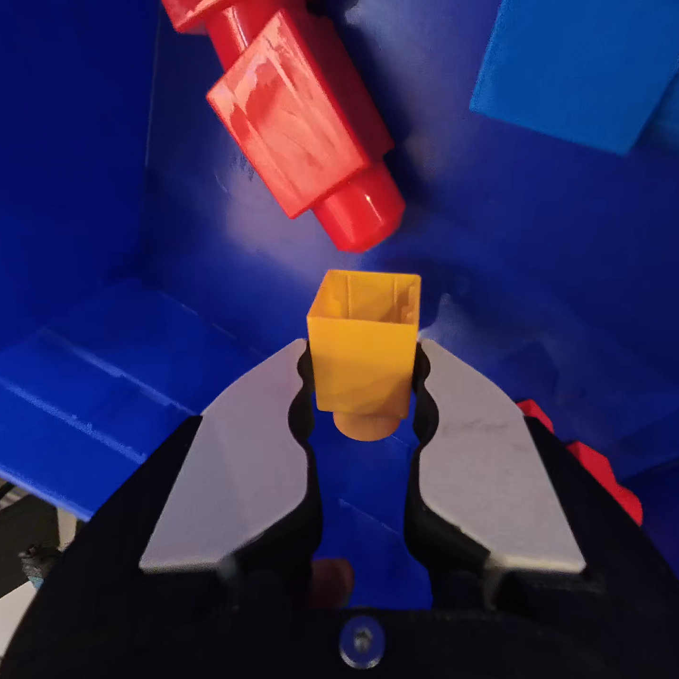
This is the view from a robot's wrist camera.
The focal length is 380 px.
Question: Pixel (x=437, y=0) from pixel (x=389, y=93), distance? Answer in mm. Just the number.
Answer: 24

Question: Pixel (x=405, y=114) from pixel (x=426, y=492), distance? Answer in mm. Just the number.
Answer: 115

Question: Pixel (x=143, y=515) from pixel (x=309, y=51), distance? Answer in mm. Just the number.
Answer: 109

